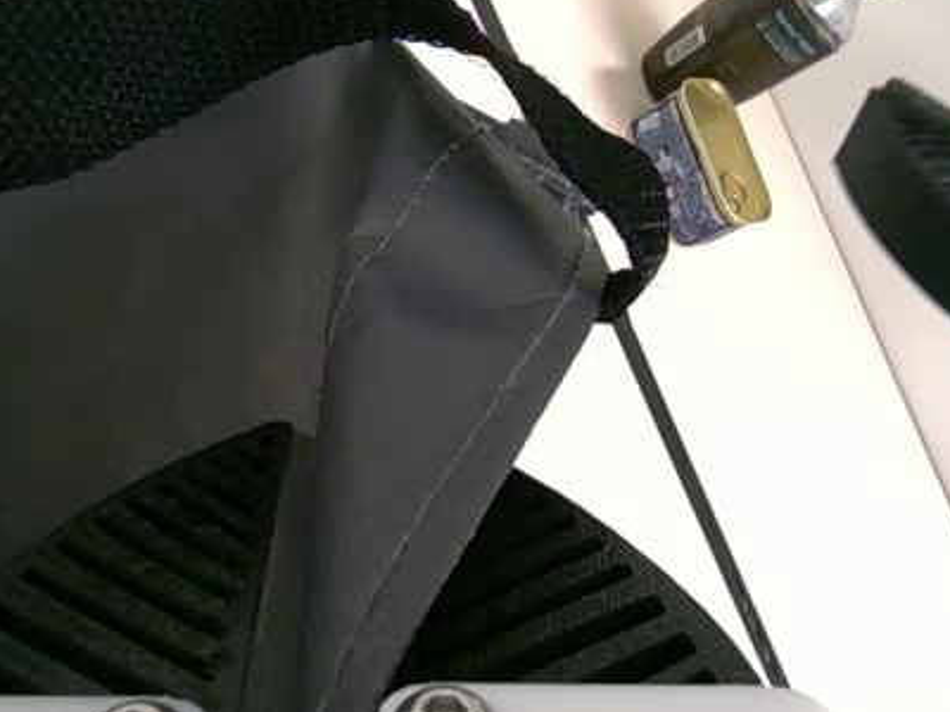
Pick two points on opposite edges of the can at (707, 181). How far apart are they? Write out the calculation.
Actual size ≈ 9.2 cm
Edges: (672, 95), (728, 232)
Apparent size = √((728 − 672)² + (232 − 95)²) = 148 px
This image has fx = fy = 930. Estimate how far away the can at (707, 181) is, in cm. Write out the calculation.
Depth = focal length × actual size / apparent size = 930 × 9.2 / 148 = 57.8 cm
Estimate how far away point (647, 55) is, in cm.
64.0
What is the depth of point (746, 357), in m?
0.611
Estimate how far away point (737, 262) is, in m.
0.640
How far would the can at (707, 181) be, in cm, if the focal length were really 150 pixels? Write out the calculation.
Depth = focal length × actual size / apparent size = 150 × 9.2 / 148 = 9.3 cm
